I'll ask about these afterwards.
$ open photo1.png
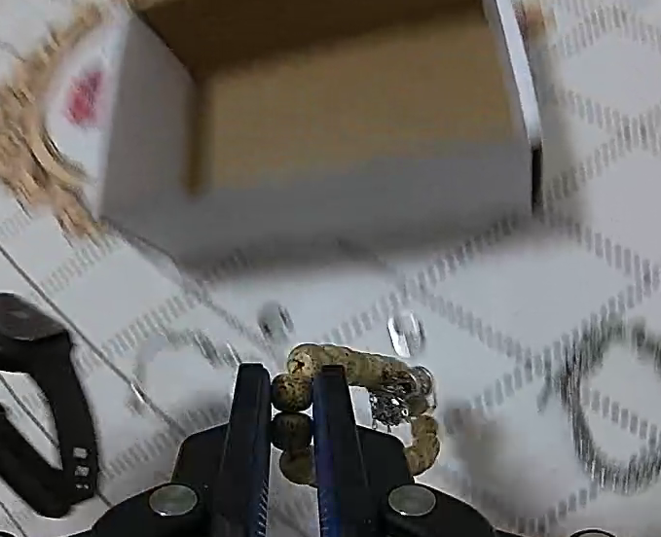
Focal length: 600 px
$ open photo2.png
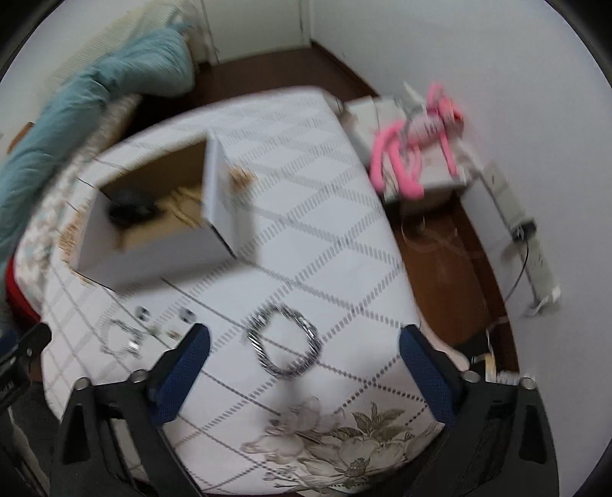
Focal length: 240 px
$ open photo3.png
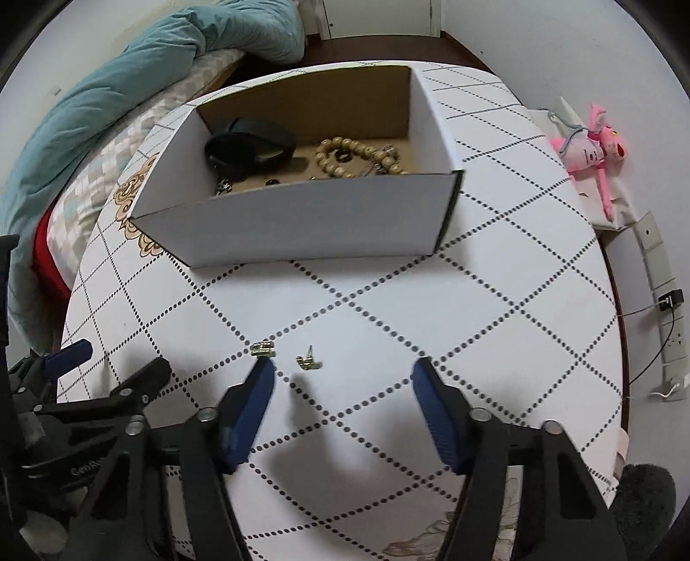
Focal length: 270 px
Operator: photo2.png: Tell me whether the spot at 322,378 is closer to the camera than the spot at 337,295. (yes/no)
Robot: Yes
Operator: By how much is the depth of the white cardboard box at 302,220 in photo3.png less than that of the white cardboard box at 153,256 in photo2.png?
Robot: 5.5 centimeters
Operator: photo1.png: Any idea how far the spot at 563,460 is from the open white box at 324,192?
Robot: Approx. 14.3 centimeters
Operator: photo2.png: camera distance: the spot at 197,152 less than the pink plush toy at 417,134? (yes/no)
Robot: Yes
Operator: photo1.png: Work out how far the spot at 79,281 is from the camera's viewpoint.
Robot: Approx. 31.4 centimeters
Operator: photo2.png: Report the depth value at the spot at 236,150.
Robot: Approx. 29.0 centimeters
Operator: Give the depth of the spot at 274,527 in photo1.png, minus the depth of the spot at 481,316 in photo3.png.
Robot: 10.7 centimeters
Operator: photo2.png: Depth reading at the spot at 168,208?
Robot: Approx. 25.4 centimeters
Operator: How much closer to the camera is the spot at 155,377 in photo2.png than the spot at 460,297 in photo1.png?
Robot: 18.9 centimeters
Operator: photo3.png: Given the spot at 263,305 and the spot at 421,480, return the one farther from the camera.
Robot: The spot at 263,305
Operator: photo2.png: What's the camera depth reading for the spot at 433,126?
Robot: Approx. 54.1 centimeters
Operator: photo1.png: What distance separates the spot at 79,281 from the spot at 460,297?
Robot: Approx. 20.4 centimeters
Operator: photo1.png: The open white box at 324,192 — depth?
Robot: Approx. 22.5 centimeters
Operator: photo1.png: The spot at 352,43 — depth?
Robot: Approx. 29.9 centimeters
